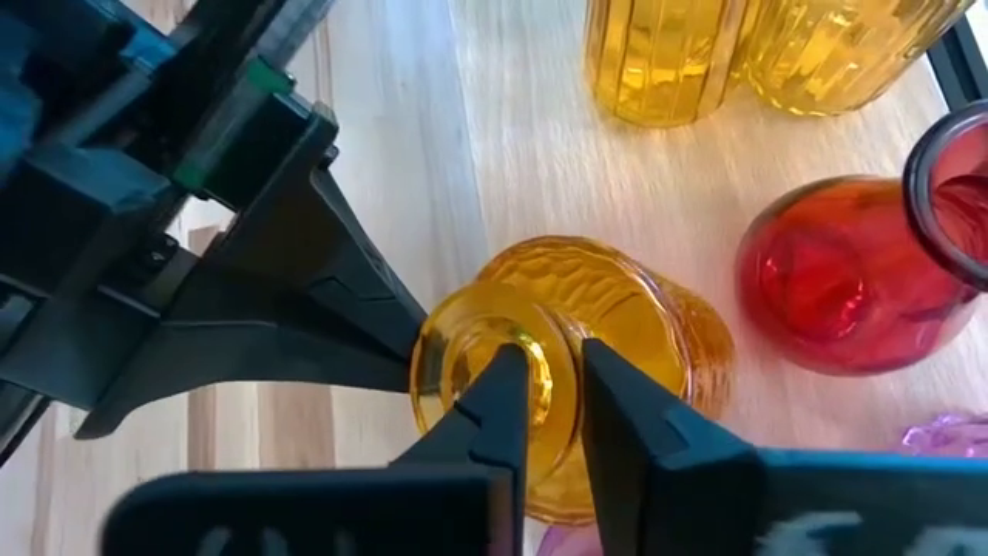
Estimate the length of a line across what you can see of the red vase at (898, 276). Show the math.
Actual size ≈ 5.8 cm
Edges: (850, 177), (935, 350)
Size in pixels = sqrt((935 - 850)^2 + (350 - 177)^2) = 193 px
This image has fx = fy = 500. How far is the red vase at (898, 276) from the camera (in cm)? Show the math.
Depth = focal length * actual size / size in pixels = 500 * 5.8 / 193 = 15.0 cm
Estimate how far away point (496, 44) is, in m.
0.25
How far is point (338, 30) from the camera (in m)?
0.32
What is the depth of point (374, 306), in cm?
11.6
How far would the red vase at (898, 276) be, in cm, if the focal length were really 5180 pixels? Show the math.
Depth = focal length * actual size / size in pixels = 5180 * 5.8 / 193 = 155.7 cm
